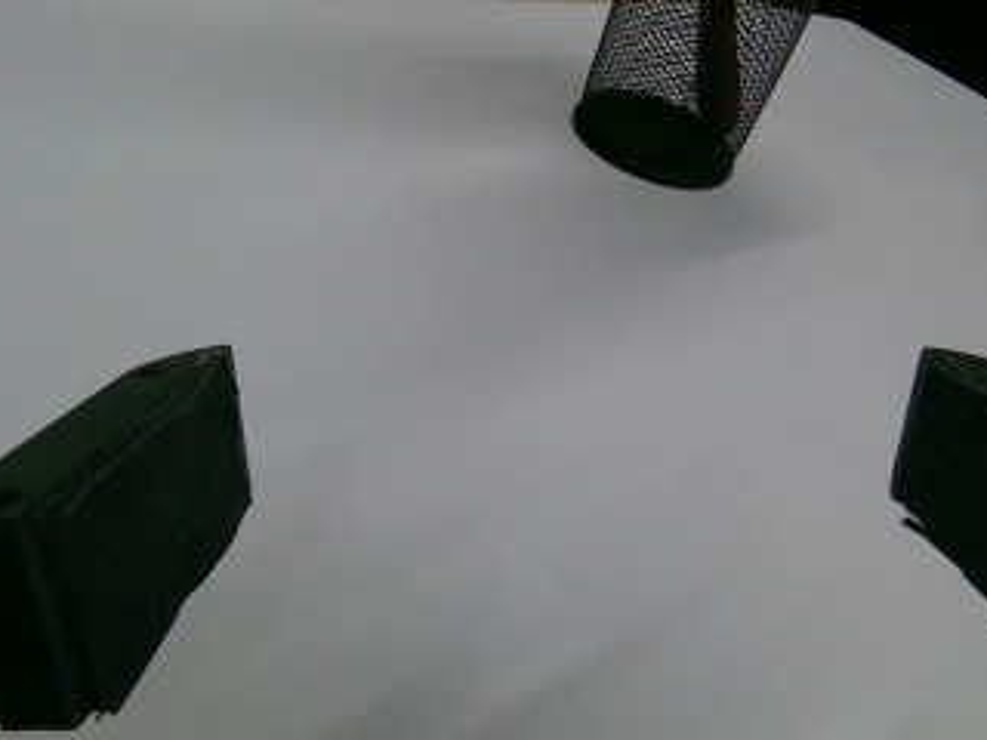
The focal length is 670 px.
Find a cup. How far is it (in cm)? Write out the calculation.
Pixel: (683, 78)
Edge pixels: (601, 45), (766, 104)
Apparent size = sqrt((766 - 601)^2 + (104 - 45)^2) = 175 px
Physical size ≈ 7.7 cm
Distance from the camera = focal length * physical size / apparent size = 670 * 7.7 / 175 = 29.5 cm
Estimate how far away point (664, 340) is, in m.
0.231
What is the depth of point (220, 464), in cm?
8.5
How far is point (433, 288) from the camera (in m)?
0.217
